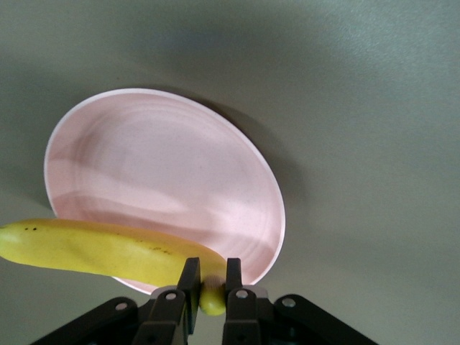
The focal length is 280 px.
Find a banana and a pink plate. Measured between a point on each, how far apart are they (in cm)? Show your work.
Banana: at (144, 255), depth ≈ 19.4 cm
Pink plate: at (138, 157), depth ≈ 21.4 cm
Offset in the image plane ≈ 7.0 cm
Depth offset = 21.4 - 19.4 = 2.0 cm
Straight-line distance = sqrt(offset in the image plane^2 + depth offset^2) = sqrt(7.0^2 + 2.0^2) = 7.3 cm
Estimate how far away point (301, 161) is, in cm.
20.0
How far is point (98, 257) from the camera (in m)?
0.20
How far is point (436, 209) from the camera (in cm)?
19.6
